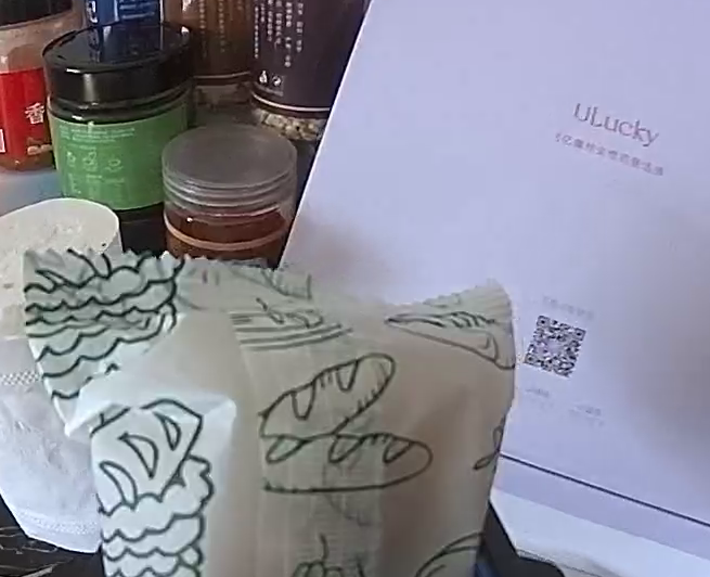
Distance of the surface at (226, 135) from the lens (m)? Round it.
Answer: The surface at (226, 135) sits about 0.29m away.
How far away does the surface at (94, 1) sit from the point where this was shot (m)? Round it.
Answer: 0.32m.
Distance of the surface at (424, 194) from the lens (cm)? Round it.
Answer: Its depth is about 26cm.
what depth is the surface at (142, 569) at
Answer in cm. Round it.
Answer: It's about 8cm away.
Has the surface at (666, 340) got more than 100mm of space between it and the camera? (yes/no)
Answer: Yes.
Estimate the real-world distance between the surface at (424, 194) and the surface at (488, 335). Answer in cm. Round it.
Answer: Around 16cm, point to point.
